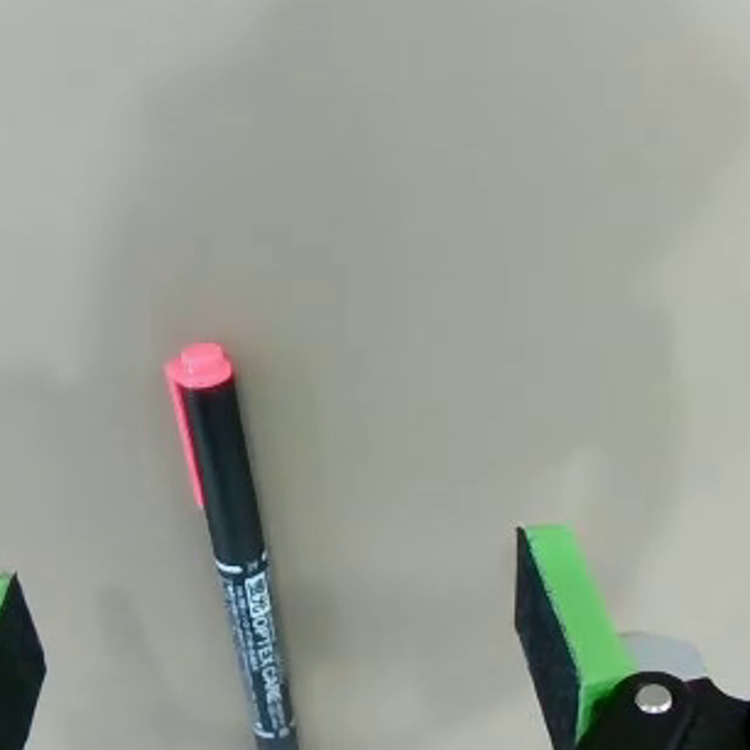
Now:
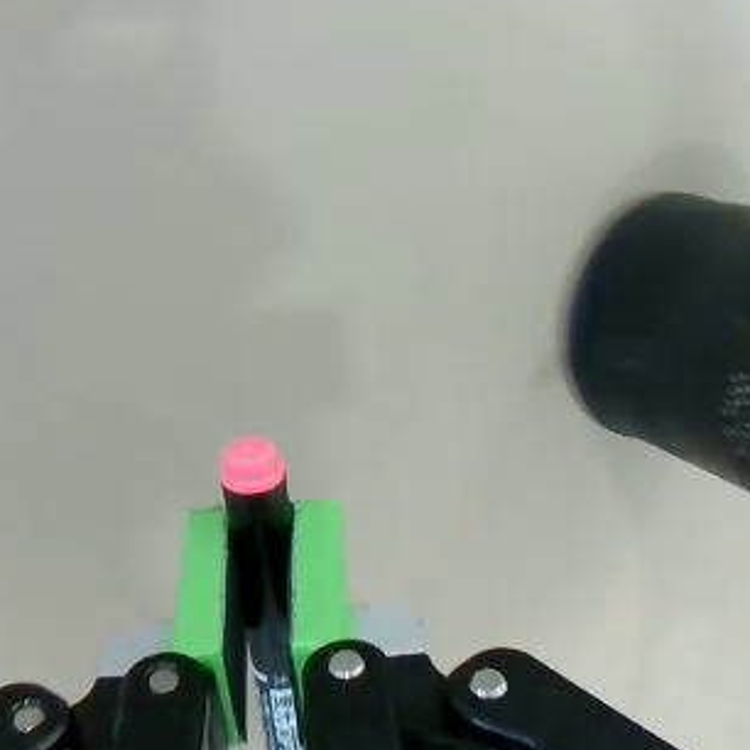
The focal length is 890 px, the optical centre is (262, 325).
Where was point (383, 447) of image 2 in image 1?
[689, 514]
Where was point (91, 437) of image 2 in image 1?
[355, 414]
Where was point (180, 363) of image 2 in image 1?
[496, 355]
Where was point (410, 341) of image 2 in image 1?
out of view
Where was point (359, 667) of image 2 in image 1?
on the gripper
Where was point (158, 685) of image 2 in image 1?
on the gripper
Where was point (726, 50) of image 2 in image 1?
out of view
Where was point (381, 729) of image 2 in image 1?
on the gripper
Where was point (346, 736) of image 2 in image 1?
on the gripper
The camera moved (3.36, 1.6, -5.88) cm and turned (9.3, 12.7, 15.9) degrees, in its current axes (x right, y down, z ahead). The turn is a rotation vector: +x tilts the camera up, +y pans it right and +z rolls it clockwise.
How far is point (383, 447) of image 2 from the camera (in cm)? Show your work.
Same point in image 1: (689, 514)
Lens distortion: too large to triangulate
Depth by eye ≈ 25.4 cm
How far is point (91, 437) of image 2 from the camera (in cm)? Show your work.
Same point in image 1: (355, 414)
Lens distortion: small
Without the rotation = (355, 414) rotated by (-9.3, -12.7, -15.9) degrees = (201, 560)
Parallax in y = 560 - 437 = 123 px
Pixels from centre = 560 - 325 = 235 px
Depth = (focal length × move down - pixels from centre × move ahead) / parallax = (890 × 1.6 - 235 × (-5.88)) / 123 = (1424 - (-1381.8)) / 123 = 2805.8 / 123 = 22.8 cm
